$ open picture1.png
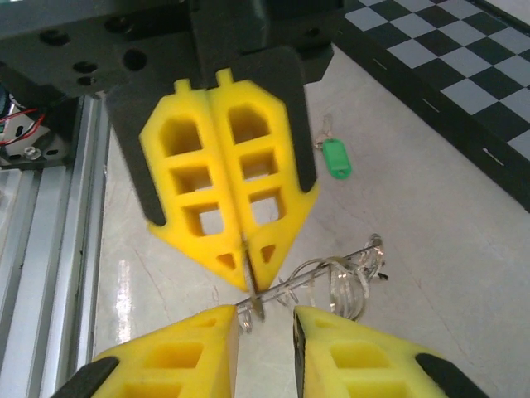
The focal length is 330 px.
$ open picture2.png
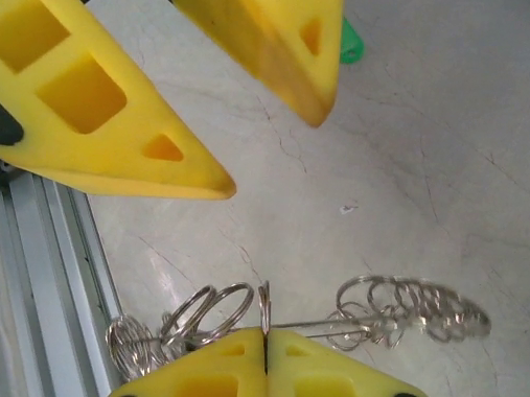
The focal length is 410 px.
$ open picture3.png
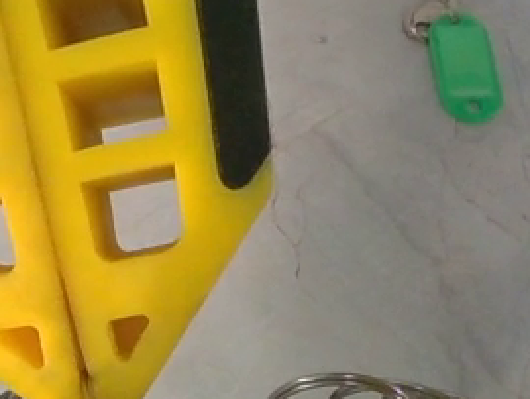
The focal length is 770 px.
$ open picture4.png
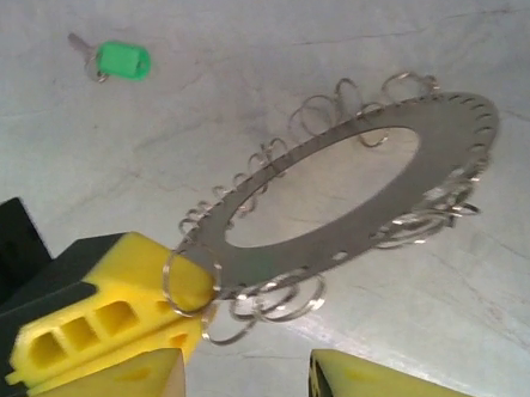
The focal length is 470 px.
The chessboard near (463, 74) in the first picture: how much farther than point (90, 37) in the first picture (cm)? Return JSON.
{"result_cm": 25.5}
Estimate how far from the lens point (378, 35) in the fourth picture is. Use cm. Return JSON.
{"result_cm": 24.5}
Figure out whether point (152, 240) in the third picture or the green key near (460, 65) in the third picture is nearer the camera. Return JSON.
{"result": "point (152, 240) in the third picture"}
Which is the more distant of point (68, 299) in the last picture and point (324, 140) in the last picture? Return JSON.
{"result": "point (324, 140) in the last picture"}
